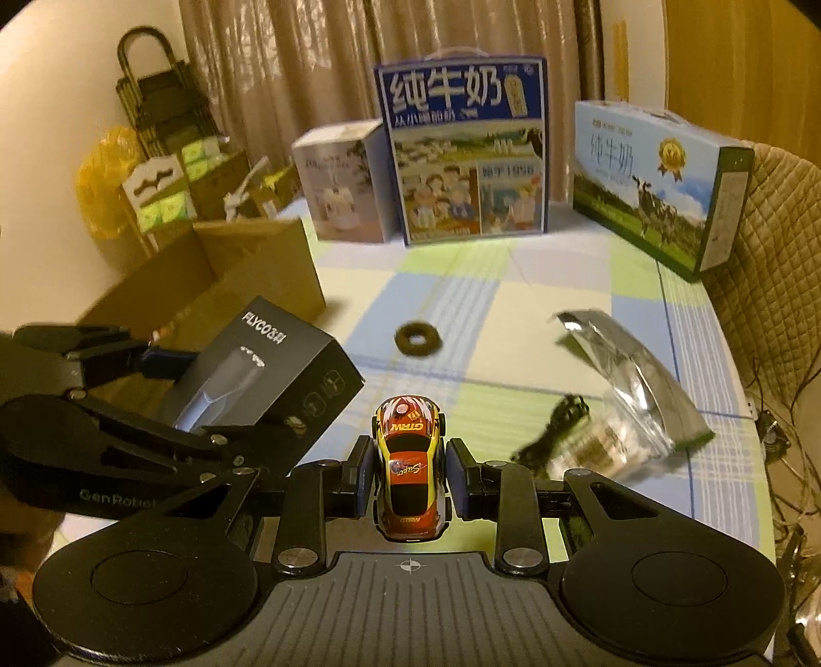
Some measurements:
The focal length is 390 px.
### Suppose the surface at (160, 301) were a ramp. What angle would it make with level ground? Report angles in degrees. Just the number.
89

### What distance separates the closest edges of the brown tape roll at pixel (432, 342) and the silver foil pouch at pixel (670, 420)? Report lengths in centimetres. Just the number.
12.2

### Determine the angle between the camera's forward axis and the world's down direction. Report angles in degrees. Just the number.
50

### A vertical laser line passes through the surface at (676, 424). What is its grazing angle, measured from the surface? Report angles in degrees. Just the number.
62

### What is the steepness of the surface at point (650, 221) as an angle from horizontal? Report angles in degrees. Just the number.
90

